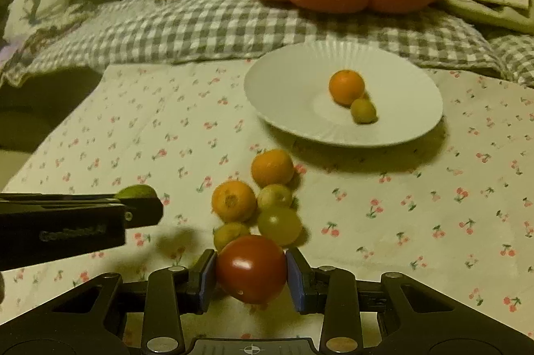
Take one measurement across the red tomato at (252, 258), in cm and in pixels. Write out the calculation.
Real size ~ 3.1 cm
Endpoints: (252, 234), (252, 304)
Size in the image = 304 - 234 = 70 px
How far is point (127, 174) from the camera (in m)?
0.308
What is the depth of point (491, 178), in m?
0.230
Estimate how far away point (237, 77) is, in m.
0.414
